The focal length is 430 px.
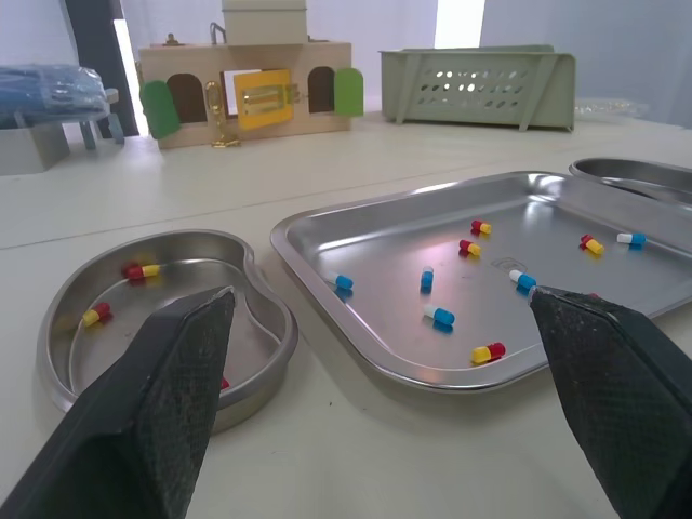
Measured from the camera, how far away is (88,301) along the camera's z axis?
0.251 metres

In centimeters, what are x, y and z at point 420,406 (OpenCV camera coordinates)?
(3.2, 6.4, 18.8)

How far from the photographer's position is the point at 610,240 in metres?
0.331

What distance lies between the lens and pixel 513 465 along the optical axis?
161mm

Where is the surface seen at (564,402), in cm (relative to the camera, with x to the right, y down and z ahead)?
(4.5, 2.9, 8.8)

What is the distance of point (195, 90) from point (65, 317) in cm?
44.3

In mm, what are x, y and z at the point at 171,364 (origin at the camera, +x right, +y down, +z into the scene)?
(-28, 16, 67)

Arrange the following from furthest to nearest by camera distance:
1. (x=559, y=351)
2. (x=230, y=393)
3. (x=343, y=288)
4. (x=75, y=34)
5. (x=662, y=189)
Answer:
1. (x=75, y=34)
2. (x=662, y=189)
3. (x=343, y=288)
4. (x=230, y=393)
5. (x=559, y=351)

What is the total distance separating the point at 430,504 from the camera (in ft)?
0.487

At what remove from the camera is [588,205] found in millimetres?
372

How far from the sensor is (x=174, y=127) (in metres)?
0.572

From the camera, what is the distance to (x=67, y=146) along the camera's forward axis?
1.877ft

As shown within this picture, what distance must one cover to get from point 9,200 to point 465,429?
1.612 feet

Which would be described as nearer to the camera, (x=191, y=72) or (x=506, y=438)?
(x=506, y=438)

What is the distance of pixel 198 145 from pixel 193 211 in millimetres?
253

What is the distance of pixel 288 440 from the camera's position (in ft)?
0.564

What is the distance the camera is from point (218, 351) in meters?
0.091

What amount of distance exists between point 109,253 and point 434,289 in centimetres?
20.8

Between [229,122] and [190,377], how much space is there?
0.592m

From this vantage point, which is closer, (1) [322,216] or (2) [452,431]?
(2) [452,431]

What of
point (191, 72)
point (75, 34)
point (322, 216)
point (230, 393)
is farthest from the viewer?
point (75, 34)

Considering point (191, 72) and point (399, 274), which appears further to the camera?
point (191, 72)

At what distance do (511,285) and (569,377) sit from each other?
0.655 ft
